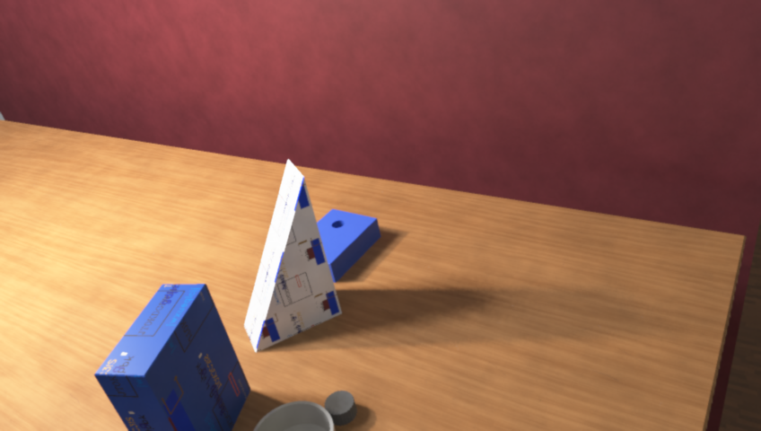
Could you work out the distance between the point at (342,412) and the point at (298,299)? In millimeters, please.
142
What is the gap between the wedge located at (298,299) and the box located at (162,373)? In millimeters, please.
49
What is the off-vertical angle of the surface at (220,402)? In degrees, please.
0
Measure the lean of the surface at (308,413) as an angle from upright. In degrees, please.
4
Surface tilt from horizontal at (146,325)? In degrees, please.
0
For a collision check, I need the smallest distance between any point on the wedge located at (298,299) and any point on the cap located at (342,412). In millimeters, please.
113
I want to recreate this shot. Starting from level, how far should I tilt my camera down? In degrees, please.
32
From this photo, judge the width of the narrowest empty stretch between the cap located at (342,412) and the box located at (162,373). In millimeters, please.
87
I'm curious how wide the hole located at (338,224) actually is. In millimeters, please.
17
